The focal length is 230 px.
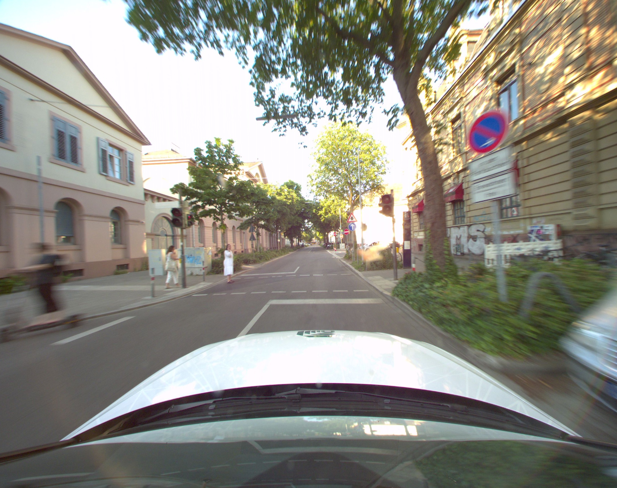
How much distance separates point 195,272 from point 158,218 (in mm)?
8437

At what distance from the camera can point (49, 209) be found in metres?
9.98

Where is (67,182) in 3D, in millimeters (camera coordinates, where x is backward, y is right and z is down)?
(-10752, -11436, -2759)

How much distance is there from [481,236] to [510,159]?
10.7 meters

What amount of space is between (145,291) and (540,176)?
50.1ft

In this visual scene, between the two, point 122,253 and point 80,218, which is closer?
point 80,218

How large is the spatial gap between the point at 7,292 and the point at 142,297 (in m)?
5.77

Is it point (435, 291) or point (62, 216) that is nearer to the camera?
point (435, 291)

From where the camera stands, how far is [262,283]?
9639mm

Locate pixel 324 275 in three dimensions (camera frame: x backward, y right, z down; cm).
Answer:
(-1110, 56, 157)

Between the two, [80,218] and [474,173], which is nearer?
[474,173]

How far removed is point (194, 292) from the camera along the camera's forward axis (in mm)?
8267

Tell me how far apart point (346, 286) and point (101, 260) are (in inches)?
514

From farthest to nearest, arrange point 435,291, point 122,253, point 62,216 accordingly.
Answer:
1. point 122,253
2. point 62,216
3. point 435,291

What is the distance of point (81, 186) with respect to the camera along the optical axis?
37.2 ft

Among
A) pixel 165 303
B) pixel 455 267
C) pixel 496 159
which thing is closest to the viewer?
pixel 496 159

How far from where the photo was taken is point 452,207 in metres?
14.3

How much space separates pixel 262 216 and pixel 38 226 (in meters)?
14.6

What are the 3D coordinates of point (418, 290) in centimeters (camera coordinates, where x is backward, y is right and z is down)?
(-512, 235, 104)

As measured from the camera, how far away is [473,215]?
12.5 meters

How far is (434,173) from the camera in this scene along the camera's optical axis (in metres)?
4.97

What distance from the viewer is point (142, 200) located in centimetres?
1541

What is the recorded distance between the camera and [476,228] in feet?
40.1
